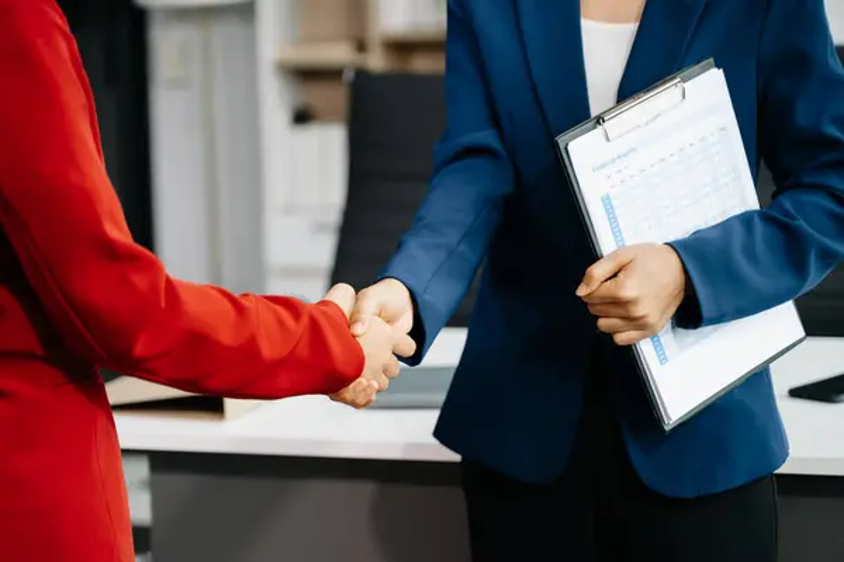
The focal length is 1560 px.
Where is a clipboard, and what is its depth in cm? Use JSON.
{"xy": [618, 132], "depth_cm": 147.2}
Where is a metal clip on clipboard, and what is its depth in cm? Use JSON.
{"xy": [642, 108], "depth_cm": 147.4}
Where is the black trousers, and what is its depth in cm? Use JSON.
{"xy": [614, 509], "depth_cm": 154.0}
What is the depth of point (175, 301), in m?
1.345
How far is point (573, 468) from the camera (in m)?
1.559
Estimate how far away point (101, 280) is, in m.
1.296
